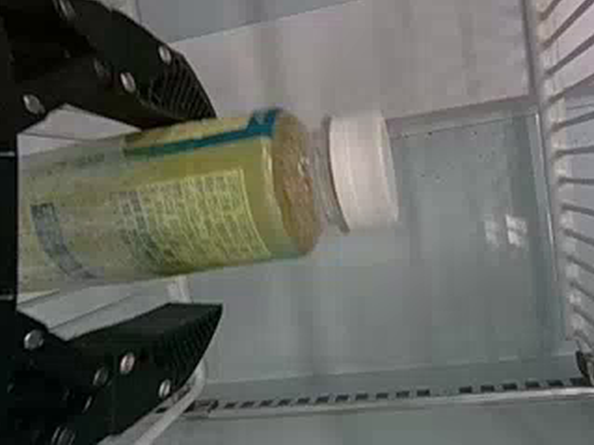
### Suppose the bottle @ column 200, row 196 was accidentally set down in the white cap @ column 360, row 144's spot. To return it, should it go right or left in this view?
left

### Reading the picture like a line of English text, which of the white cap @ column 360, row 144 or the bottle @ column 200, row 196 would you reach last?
the white cap

